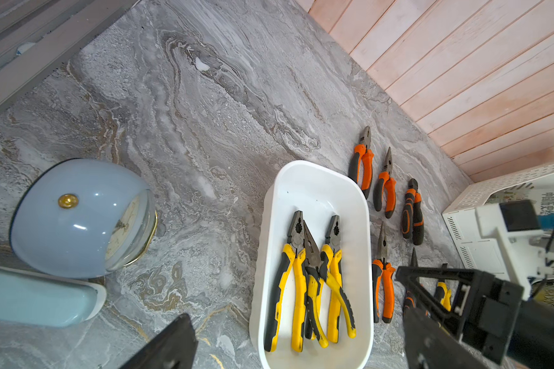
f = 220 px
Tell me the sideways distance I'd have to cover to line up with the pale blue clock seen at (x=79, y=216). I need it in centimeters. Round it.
15 cm left
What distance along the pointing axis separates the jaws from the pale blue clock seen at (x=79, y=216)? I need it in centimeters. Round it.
6 cm
